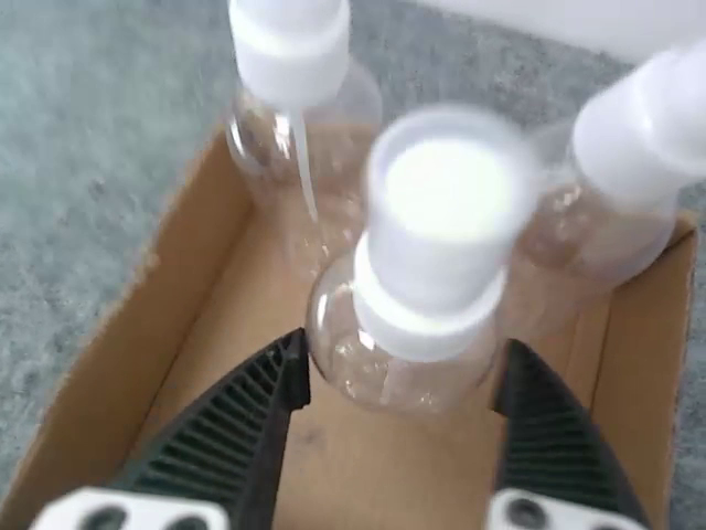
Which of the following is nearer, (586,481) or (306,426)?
(586,481)

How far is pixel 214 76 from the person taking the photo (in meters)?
0.255

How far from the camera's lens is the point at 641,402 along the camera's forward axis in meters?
0.150

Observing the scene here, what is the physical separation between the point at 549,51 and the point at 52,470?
27.6cm

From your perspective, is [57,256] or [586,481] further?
[57,256]

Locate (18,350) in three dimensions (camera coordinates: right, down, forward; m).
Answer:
(-0.137, 0.033, 0.197)

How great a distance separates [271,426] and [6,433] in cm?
14.4

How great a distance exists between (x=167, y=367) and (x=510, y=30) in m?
0.233

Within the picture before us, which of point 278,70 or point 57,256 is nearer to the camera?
point 278,70

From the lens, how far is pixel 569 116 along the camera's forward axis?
0.793ft

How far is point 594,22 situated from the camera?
24.2 centimetres

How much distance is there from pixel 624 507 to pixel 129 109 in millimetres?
258

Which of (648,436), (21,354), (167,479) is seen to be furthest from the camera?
(21,354)

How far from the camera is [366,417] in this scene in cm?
18.6

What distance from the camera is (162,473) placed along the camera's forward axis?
0.083m

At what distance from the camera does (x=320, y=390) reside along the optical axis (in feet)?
0.625

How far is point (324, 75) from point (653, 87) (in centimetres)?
6.4

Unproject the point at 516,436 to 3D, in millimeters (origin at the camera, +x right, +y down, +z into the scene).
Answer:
(29, 32, 94)

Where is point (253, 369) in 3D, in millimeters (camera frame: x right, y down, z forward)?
(-25, 23, 112)

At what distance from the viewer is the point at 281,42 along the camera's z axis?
0.097 m

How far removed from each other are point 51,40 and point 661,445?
329mm

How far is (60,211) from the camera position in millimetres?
223

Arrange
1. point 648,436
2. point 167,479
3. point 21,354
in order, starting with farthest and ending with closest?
point 21,354, point 648,436, point 167,479
